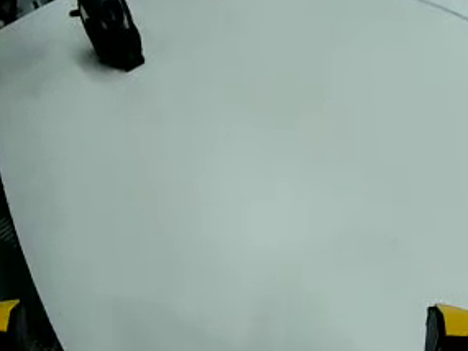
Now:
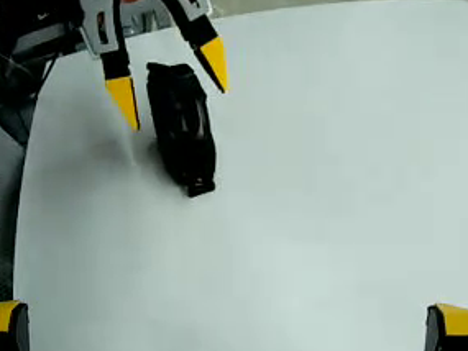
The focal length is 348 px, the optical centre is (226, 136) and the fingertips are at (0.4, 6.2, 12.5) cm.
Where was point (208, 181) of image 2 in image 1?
[139, 56]
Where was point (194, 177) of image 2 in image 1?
[127, 56]
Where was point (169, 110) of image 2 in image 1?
[98, 4]
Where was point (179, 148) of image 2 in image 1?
[111, 38]
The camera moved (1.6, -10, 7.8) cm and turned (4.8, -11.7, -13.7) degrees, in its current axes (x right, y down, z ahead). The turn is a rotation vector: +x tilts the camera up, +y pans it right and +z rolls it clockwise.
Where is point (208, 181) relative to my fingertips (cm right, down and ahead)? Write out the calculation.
Match in image 1: (139, 56)
Lens distortion: small
Corrected for the turn = (139, 56) rotated by (-4.8, 11.7, 13.7) degrees = (229, 78)
Shift in y = 78 - 181 = -103 px
Pixels from centre = 78 - 136 = -58 px
Depth = (focal length * move down - pixels from centre * move ahead) / shift = (348 * (-10) - (-58) * 7.8) / (-103) = (-3480 - (-452.4)) / (-103) = -3027.6 / (-103) = 29.4 cm
Right of the camera = (x - centre x) * depth / focal length = (208 - 226) * 29.4 / 348 = -1.5 cm
Down from the camera = (y - centre y) * depth / focal length = (181 - 136) * 29.4 / 348 = 3.8 cm
Offset = (right, down, depth) - fingertips = (-1.5, 3.8, 29.4) - (0.4, 6.2, 12.5) = (-1.9, -2.4, 16.9) cm
Is that point where the fingertips would close? no
